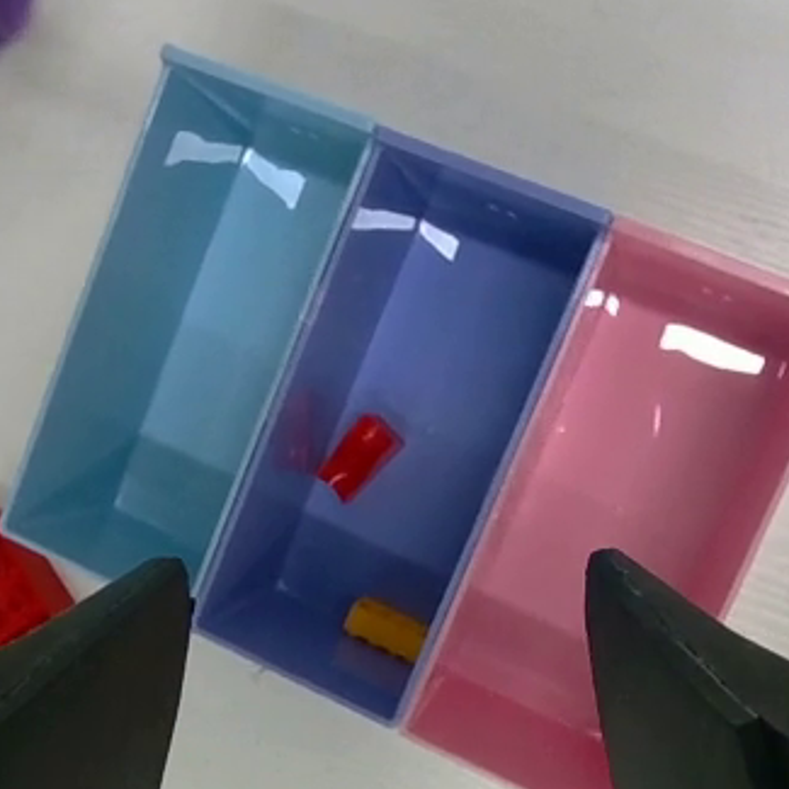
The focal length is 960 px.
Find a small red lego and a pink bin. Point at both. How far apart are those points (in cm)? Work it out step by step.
Small red lego: at (370, 443), depth ≈ 34.3 cm
Pink bin: at (661, 447), depth ≈ 33.9 cm
Offset across the image ≈ 10.3 cm
Depth offset = 34.3 - 33.9 = 0.4 cm
Total distance = √(offset across the image² + depth offset²) = √(10.3² + 0.4²) = 10.3 cm
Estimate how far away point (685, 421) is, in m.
0.337
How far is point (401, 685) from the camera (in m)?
0.323
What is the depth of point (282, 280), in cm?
36.4
